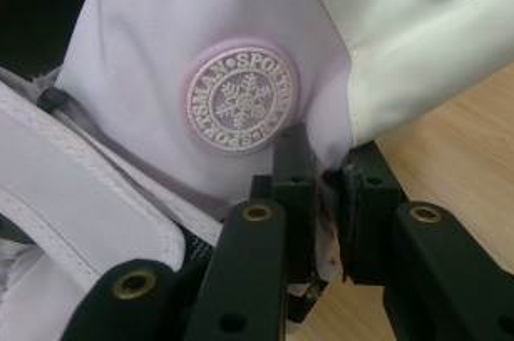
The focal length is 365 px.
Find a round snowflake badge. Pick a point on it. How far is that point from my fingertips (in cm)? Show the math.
Where the fingertips would meet: at (312, 160), depth ≈ 11.2 cm
Round snowflake badge: at (240, 97), depth ≈ 8.8 cm
Ahead = object depth − fingertip depth = 8.8 − 11.2 = -2.4 cm
Right of the fingertips ≈ -1.9 cm
Down from the fingertips ≈ -1.7 cm
Distance = √(ahead² + right² + down²) = √((-2.4)² + (-1.9)² + (-1.7)²) = 3.5 cm
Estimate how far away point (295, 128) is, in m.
0.10
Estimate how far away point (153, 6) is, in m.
0.08
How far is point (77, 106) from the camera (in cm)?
9.6
